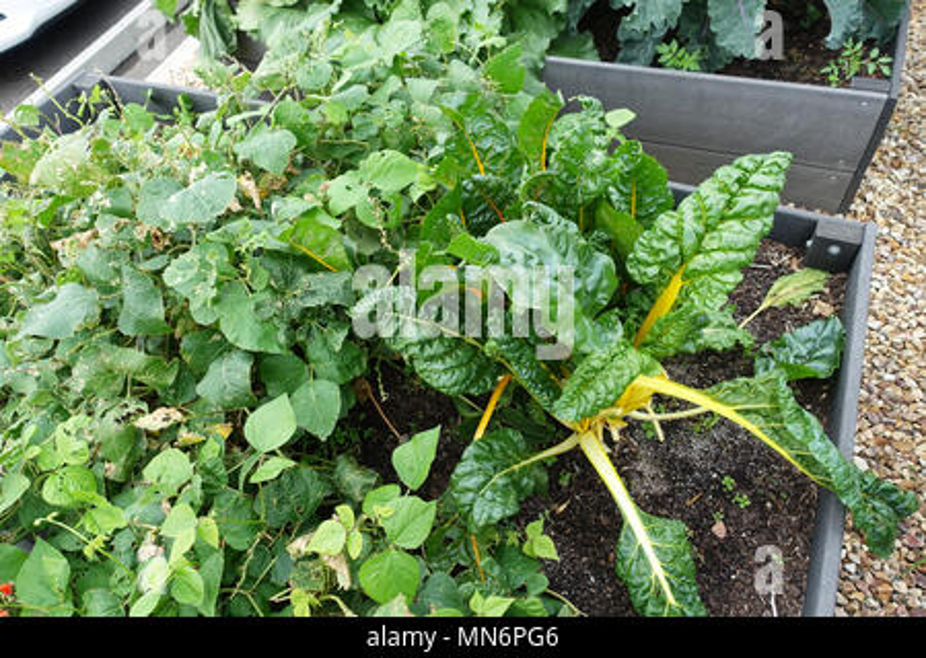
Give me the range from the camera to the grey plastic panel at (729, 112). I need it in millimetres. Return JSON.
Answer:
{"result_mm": 1798}
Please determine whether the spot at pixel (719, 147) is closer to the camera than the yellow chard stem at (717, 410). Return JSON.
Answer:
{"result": false}
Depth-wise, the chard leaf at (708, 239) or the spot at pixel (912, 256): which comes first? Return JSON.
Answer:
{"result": "chard leaf at (708, 239)"}
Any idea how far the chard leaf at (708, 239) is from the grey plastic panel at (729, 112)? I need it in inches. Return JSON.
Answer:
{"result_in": 28.0}
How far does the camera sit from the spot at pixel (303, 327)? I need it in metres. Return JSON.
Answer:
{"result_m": 1.271}
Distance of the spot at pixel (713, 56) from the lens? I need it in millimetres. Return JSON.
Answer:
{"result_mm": 1901}
